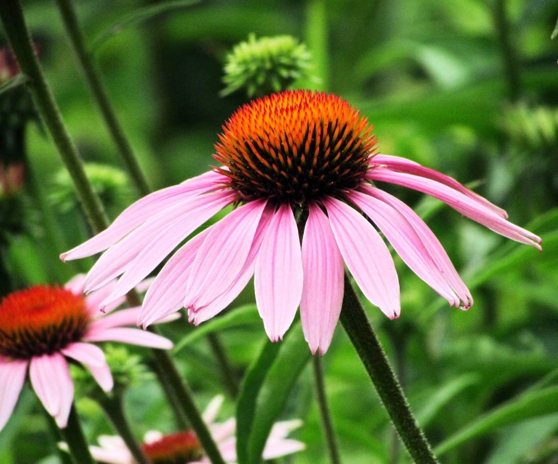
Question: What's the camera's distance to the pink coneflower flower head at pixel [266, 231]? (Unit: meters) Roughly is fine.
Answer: Roughly 0.23 meters.

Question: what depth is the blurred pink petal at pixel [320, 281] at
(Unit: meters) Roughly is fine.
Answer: Approximately 0.22 meters.

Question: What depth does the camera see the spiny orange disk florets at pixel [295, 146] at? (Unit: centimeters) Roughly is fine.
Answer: Close to 26 centimeters.

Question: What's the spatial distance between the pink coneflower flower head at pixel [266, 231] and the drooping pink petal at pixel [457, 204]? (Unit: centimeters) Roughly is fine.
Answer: It comes to 4 centimeters.

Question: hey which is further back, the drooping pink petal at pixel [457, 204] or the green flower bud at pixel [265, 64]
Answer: The green flower bud, it's more distant.

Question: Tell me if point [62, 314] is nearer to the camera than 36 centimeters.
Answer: Yes.

